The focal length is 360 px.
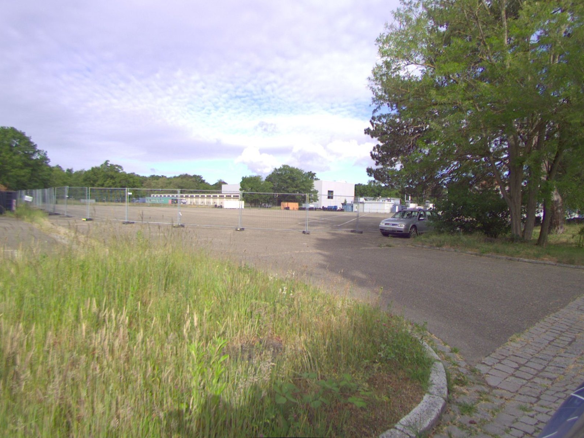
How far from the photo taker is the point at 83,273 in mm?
4098

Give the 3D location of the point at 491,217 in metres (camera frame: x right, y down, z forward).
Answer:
(8.11, -0.05, 14.72)

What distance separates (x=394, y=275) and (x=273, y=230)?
11946mm

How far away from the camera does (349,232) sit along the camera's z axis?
19408 millimetres

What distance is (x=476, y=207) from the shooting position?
595 inches

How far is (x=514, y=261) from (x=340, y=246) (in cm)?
549

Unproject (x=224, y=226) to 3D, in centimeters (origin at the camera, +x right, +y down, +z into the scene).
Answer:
(-396, 41, 2135)

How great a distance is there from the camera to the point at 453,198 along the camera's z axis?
589 inches

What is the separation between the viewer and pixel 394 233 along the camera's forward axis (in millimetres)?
19701

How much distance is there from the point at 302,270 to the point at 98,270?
4797 mm

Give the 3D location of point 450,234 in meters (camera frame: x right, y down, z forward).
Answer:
(6.86, 0.63, 15.71)

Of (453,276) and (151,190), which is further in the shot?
(151,190)

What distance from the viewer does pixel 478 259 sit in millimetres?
11166

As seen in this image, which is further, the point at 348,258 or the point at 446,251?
the point at 446,251

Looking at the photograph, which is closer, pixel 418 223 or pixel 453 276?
pixel 453 276

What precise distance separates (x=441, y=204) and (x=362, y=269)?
9.23 metres

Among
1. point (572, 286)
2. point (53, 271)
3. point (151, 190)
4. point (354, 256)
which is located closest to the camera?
point (53, 271)

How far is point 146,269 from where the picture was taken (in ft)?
15.1

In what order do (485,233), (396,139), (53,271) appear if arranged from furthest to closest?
(396,139) → (485,233) → (53,271)

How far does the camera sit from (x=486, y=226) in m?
15.8

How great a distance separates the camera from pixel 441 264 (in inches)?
380

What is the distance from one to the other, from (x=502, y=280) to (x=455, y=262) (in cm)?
249

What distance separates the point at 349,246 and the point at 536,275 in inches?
237
